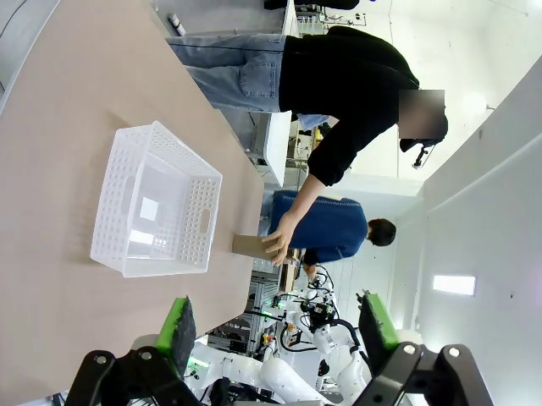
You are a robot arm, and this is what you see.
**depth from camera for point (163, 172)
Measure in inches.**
About 21.5 in

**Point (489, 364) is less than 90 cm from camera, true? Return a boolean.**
False

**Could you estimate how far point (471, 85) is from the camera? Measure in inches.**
About 128.0 in

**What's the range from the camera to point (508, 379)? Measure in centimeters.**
About 147.6 cm

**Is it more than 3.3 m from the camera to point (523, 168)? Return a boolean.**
False

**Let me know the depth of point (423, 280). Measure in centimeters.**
About 354.3 cm

